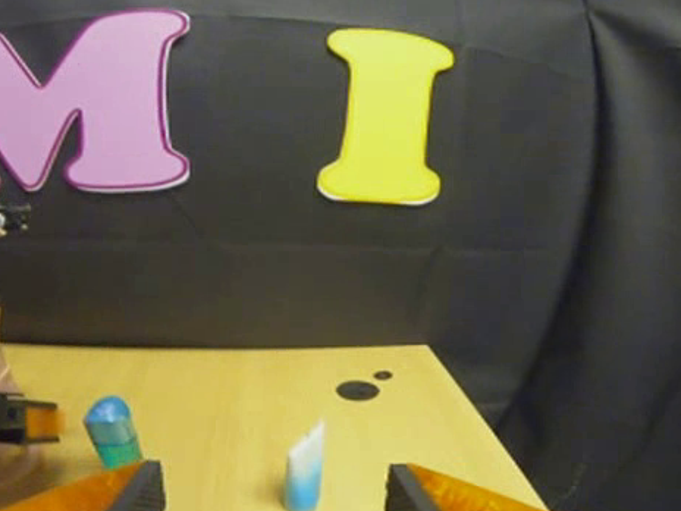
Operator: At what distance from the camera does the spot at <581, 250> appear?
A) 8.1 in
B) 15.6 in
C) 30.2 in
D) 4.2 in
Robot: C
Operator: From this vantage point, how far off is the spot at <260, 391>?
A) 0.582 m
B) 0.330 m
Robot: A
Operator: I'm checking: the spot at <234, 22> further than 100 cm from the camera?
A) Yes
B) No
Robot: B
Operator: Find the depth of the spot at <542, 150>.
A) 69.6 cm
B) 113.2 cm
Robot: A
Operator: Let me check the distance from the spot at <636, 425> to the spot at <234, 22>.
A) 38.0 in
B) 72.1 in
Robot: A
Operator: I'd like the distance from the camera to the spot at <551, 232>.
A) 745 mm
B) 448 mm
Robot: A
